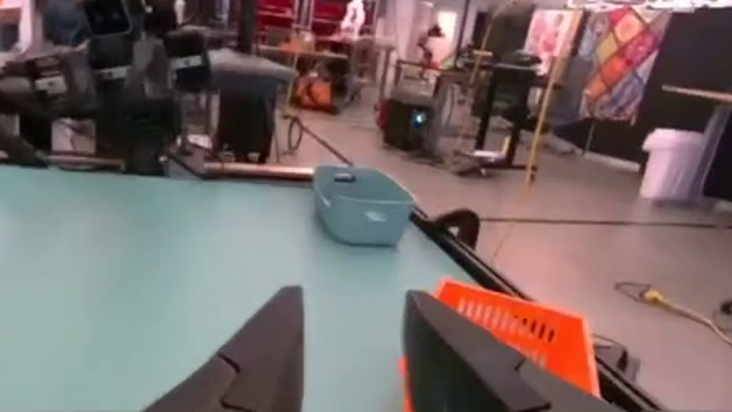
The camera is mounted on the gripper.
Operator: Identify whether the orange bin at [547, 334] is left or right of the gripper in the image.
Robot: right
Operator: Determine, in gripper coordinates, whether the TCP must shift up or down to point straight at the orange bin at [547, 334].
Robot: Down.
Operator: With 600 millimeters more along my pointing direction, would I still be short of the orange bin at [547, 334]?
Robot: No.
